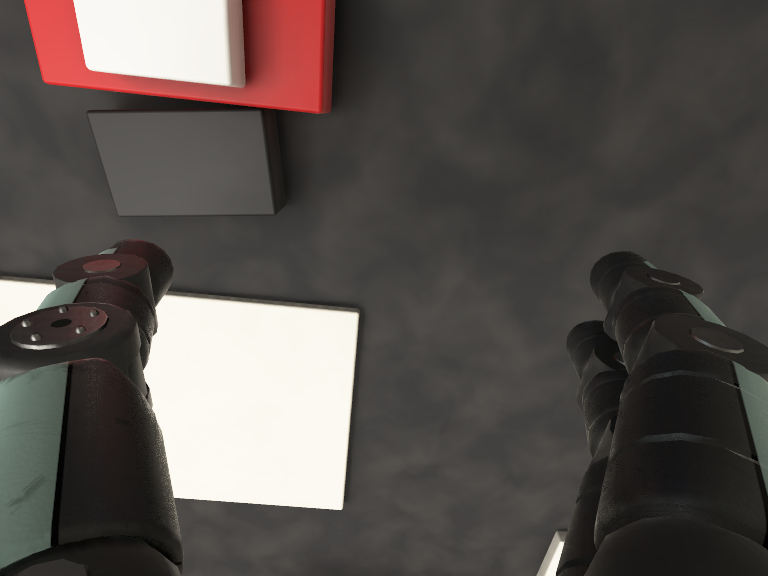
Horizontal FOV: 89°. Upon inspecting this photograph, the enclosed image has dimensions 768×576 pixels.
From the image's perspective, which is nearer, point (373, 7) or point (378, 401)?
point (373, 7)

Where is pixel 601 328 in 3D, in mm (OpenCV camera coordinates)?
(86, 16, 153)

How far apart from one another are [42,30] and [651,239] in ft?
1.11

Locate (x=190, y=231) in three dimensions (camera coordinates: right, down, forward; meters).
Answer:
(-0.122, -0.036, 0.246)

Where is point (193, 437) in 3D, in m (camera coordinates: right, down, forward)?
(-0.151, 0.119, 0.309)

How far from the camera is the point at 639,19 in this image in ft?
0.65

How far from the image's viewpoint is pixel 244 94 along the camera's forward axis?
182 mm

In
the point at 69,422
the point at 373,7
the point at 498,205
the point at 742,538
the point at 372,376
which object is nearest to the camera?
the point at 742,538

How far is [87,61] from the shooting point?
0.523 feet

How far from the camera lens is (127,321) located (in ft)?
0.30

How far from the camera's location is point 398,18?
0.651 feet

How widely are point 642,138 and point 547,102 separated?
6.0cm

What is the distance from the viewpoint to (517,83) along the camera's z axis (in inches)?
8.28

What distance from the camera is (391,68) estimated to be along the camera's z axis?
20.8 centimetres

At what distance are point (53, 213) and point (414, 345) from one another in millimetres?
247

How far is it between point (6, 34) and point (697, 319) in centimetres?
32.4

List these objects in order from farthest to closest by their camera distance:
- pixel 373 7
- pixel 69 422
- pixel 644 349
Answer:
pixel 373 7 > pixel 644 349 > pixel 69 422

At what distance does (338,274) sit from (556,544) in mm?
328

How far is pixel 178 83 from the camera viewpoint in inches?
7.10

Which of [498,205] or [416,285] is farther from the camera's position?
[416,285]

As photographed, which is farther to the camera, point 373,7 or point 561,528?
point 561,528

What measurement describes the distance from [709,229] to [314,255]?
249 millimetres

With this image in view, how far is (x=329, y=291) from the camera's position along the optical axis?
0.863ft
